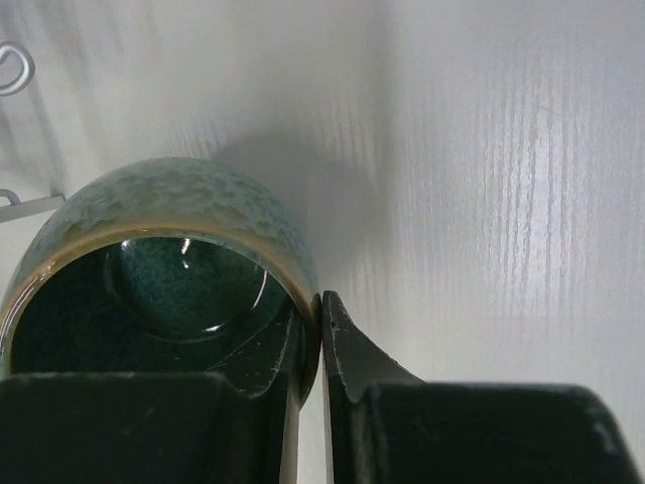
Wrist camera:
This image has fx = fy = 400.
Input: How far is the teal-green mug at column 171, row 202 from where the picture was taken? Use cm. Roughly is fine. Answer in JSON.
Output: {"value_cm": 11}
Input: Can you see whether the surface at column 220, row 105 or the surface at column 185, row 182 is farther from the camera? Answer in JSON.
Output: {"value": "surface at column 220, row 105"}
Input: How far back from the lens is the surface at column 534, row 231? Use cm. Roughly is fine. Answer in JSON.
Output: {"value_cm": 16}
